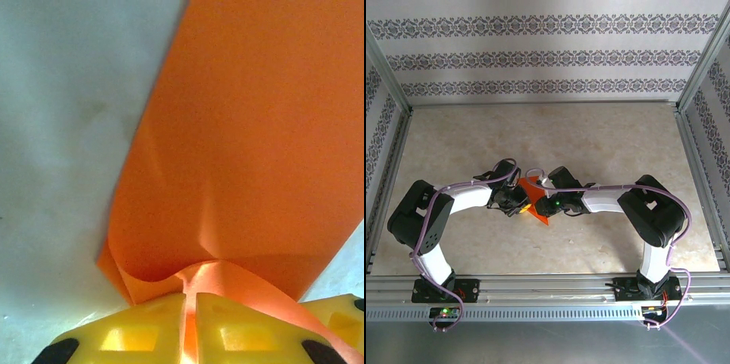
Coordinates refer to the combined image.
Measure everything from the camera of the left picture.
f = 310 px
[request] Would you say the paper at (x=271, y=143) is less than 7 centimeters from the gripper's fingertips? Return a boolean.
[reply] True
